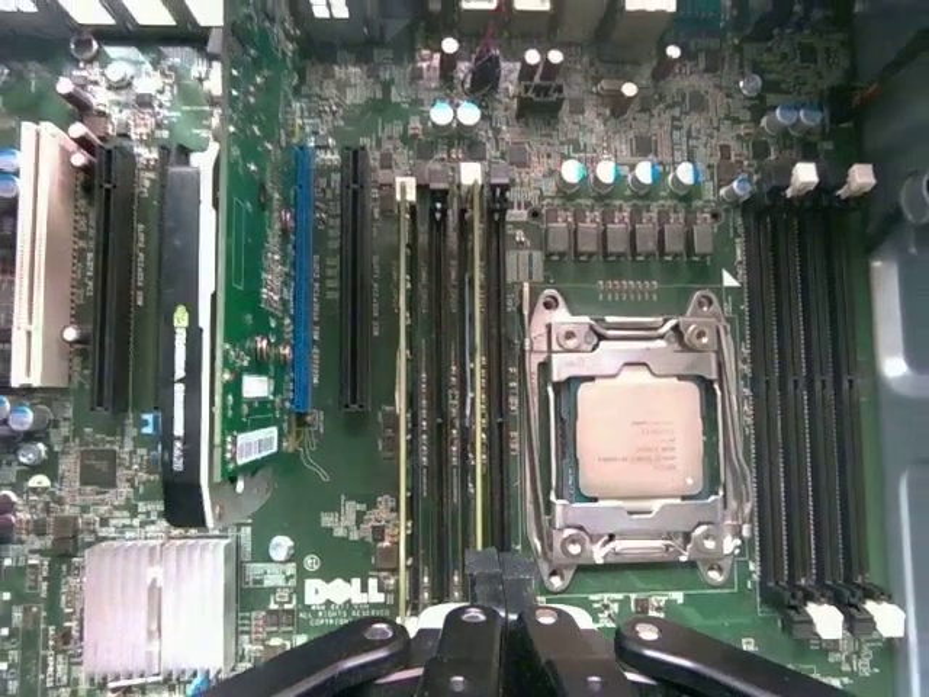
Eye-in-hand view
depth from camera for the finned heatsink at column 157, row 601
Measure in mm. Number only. 180
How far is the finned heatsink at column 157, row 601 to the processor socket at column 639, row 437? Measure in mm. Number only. 165
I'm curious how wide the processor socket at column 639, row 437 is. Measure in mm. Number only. 44
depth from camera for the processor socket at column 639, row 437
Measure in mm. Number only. 194
